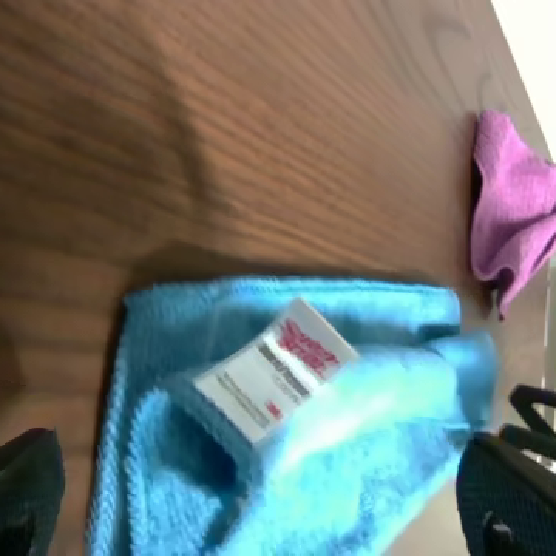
hand lateral shift for the cloth at x=283, y=448:
right: 0.3 in
range to the cloth at x=283, y=448:
4.6 in
